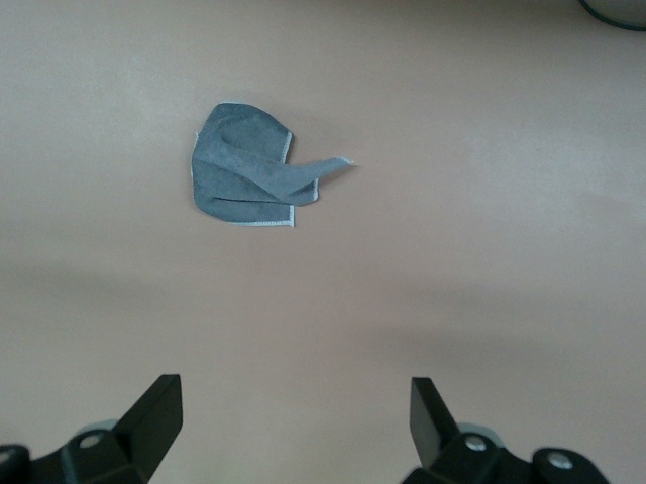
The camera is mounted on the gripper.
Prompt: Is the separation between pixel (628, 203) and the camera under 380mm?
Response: No.

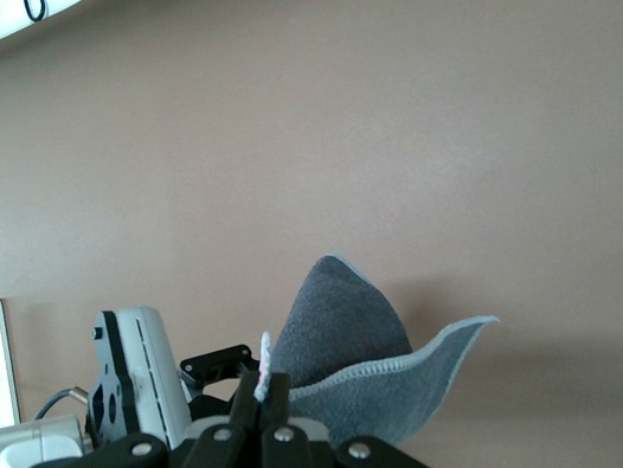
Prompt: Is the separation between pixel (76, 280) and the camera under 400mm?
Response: No.

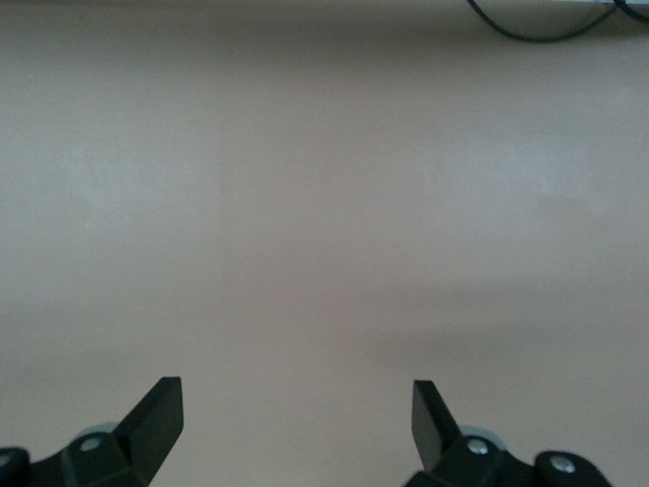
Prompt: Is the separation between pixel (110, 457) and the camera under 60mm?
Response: No.

